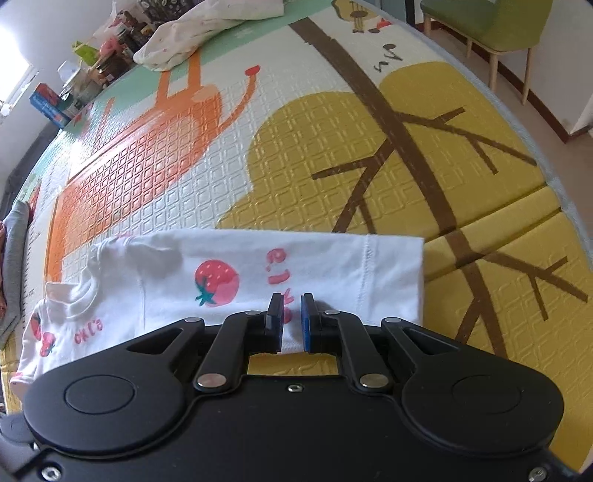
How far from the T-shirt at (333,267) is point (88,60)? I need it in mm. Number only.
916

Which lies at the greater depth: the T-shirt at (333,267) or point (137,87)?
point (137,87)

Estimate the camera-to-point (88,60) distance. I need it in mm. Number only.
533

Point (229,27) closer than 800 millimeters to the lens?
Yes

